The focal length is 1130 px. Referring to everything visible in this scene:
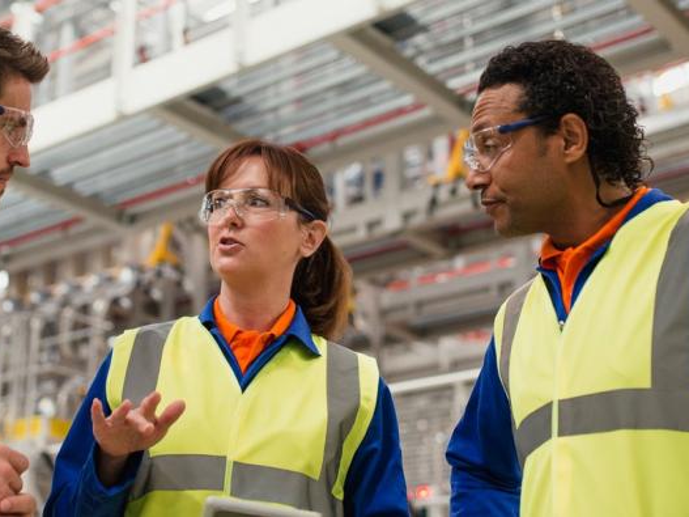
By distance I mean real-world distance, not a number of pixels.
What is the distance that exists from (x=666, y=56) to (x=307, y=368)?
11.8ft

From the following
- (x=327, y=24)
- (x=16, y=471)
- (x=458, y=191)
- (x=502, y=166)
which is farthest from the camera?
(x=458, y=191)

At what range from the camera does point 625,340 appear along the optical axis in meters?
2.18

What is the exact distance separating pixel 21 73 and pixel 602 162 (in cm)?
128

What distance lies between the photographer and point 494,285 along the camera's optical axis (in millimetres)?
9970

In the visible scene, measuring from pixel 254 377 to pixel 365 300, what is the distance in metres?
7.81

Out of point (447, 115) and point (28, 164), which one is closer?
point (28, 164)

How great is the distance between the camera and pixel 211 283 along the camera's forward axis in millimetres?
9813

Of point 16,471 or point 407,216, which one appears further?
point 407,216

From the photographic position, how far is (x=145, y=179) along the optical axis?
7450mm

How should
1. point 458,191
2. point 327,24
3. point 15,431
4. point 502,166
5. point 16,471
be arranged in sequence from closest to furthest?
point 16,471 < point 502,166 < point 327,24 < point 458,191 < point 15,431

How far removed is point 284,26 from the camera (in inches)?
227

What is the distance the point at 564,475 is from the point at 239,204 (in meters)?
1.14

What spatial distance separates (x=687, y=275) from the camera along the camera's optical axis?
2.15 meters

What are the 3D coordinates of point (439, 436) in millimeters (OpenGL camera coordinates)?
(639, -1197, -7653)

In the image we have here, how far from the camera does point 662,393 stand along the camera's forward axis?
2113mm

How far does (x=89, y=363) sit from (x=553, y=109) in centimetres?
833

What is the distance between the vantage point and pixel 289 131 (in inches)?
269

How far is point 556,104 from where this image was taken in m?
2.50

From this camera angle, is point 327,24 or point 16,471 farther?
point 327,24

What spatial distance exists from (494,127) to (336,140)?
4.36 m

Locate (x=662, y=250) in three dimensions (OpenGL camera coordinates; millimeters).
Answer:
(611, 15, -2227)

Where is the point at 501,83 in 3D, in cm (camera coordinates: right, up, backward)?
(35, 40, -259)
